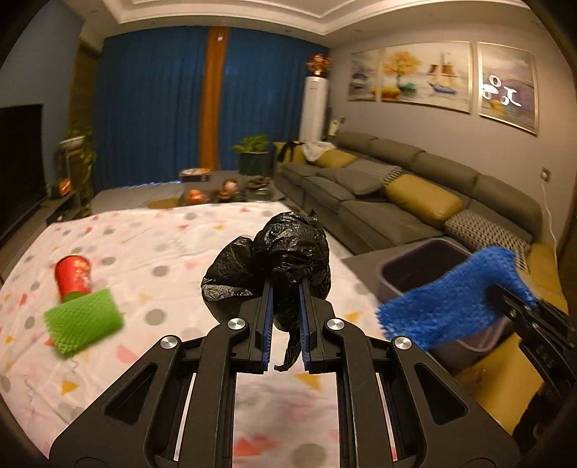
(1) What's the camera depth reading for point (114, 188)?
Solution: Approximately 2.50 metres.
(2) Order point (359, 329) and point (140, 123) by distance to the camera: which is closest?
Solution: That's point (359, 329).
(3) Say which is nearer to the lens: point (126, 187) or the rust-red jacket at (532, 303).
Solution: I'd need a view that shows the rust-red jacket, and this one doesn't.
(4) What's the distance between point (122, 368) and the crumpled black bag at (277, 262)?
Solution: Approximately 0.24 metres.
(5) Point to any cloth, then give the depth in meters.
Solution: (173, 259), 0.36 metres
